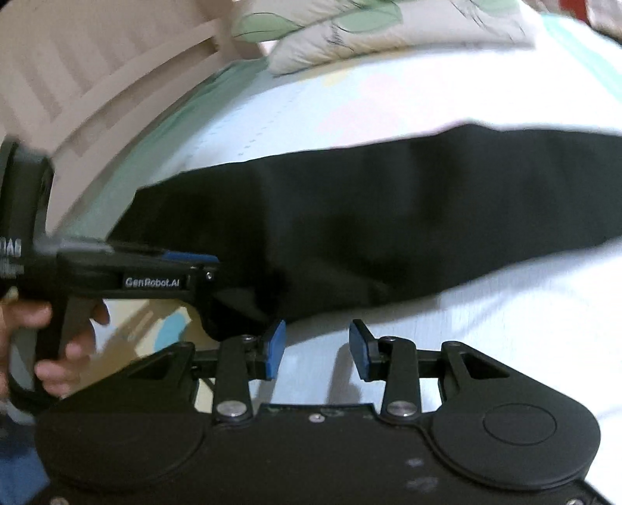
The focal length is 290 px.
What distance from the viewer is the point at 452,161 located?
0.207 meters

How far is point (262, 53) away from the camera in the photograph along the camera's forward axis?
1003 millimetres

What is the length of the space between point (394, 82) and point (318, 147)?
0.618ft

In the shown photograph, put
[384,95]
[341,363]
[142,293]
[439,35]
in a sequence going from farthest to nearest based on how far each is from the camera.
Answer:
[439,35], [384,95], [341,363], [142,293]

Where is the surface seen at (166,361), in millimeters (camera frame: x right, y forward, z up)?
(-47, 76, -33)

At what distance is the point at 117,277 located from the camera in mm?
127

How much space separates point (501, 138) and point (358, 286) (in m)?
0.186

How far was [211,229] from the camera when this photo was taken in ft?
0.895

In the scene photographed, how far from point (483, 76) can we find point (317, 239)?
35.2 cm

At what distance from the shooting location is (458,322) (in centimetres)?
14.3

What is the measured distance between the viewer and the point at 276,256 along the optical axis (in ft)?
0.697

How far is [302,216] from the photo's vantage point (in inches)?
9.12

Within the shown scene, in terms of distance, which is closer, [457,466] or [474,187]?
[457,466]

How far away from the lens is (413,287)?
16.6 centimetres

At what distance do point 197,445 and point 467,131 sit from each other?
0.284 meters

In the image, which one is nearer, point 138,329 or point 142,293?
point 142,293

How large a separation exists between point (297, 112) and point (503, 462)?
466 mm

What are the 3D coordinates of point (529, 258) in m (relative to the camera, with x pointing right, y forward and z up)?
(0.130, 0.141, -0.001)

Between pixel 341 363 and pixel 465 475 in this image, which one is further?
pixel 341 363

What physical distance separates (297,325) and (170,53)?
3.372 feet

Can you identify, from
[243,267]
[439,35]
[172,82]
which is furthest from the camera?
[172,82]

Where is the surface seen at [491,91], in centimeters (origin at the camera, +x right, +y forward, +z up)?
(22.1, 27.0, 21.0)

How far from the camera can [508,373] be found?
0.205 ft
